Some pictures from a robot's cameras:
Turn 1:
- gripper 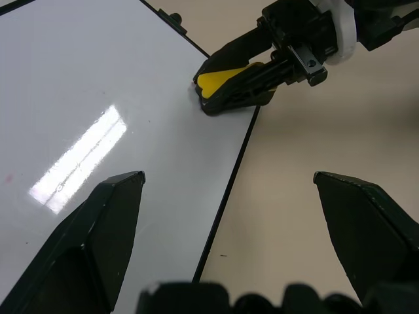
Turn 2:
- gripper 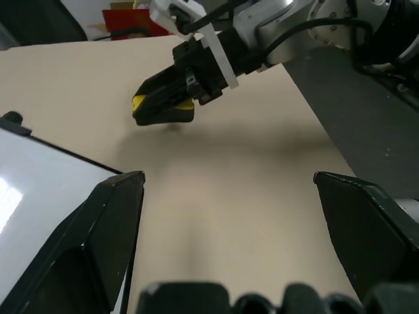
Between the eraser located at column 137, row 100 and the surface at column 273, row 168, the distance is 0.160 m.
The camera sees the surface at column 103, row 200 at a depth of 0.068 m.
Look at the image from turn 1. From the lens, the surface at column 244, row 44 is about 0.209 m away.
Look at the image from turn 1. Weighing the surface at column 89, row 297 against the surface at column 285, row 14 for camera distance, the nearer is the surface at column 89, row 297.
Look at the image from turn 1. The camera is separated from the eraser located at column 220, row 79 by 0.214 m.
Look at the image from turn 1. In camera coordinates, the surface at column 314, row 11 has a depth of 0.173 m.
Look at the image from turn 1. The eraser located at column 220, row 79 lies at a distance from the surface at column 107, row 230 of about 0.173 m.
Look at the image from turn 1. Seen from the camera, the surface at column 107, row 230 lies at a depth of 0.068 m.
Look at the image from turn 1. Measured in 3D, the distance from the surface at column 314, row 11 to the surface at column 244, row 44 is 0.056 m.
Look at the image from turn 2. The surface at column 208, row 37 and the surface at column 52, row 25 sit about 0.950 m from each other.
